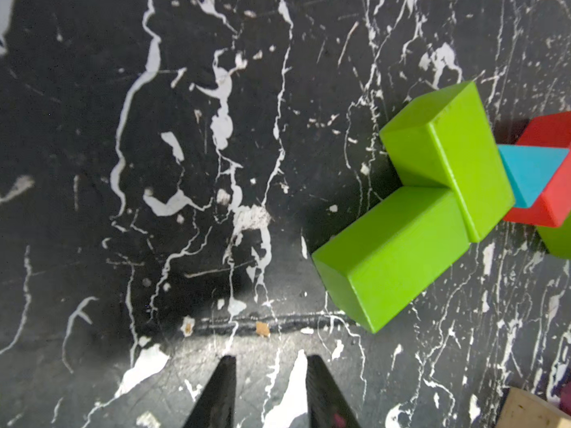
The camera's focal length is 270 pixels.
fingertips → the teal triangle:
146 millimetres.
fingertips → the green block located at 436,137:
103 millimetres.
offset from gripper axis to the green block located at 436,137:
Right 64 millimetres, then up 66 millimetres.
